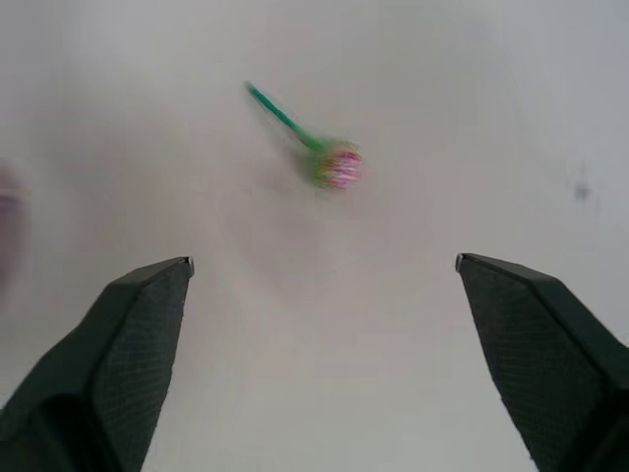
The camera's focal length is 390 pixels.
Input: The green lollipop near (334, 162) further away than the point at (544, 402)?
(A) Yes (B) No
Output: (A) Yes
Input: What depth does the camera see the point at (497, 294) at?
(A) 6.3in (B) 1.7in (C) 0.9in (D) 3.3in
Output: (D) 3.3in
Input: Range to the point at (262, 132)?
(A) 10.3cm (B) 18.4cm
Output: (B) 18.4cm
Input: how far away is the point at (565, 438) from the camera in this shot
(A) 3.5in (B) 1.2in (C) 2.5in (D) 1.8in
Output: (C) 2.5in
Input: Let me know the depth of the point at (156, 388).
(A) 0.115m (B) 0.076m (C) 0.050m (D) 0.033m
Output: (B) 0.076m
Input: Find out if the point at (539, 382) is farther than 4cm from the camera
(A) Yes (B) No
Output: (A) Yes
